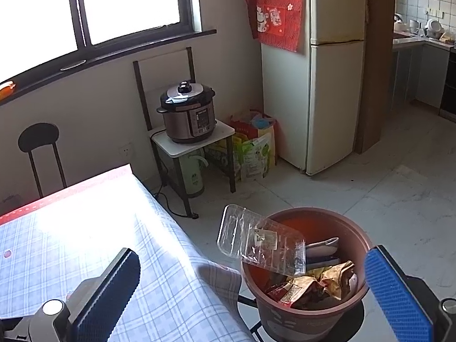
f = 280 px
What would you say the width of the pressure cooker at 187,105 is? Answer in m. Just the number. 0.282
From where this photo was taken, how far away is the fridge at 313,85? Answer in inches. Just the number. 57.9
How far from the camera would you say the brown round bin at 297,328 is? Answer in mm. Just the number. 479
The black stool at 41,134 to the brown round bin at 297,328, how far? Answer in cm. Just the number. 131.1
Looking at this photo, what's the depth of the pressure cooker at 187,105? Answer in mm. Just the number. 1299
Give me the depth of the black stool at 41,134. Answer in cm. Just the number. 104.7
